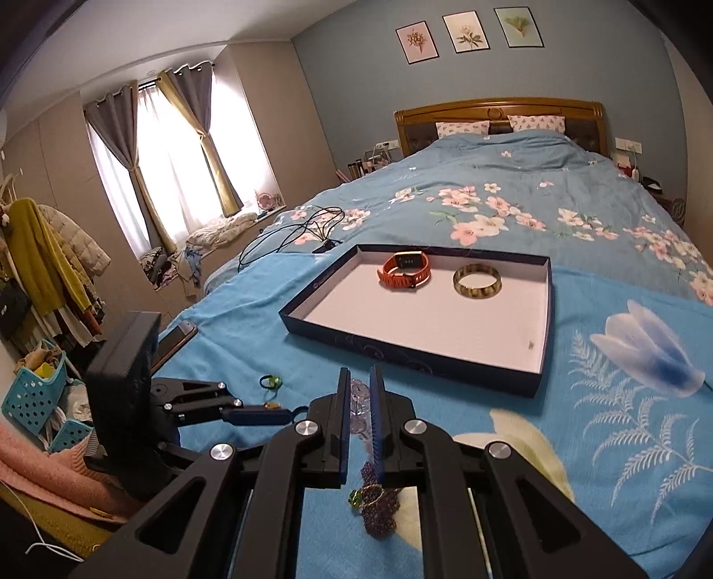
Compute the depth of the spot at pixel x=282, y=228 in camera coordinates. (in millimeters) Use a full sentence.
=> The estimated depth of the spot at pixel x=282, y=228 from the camera is 1093 mm.
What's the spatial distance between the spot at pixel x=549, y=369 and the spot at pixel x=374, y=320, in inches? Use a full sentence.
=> The vector from the spot at pixel x=549, y=369 to the spot at pixel x=374, y=320 has a length of 7.9 in.
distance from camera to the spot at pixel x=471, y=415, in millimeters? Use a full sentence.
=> The distance between the lens and the spot at pixel x=471, y=415 is 194 mm.
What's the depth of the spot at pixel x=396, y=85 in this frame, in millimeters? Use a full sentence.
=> The estimated depth of the spot at pixel x=396, y=85 from the camera is 1842 mm.
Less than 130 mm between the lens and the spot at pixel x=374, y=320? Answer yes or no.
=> No.
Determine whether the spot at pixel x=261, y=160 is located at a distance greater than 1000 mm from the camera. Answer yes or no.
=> Yes.
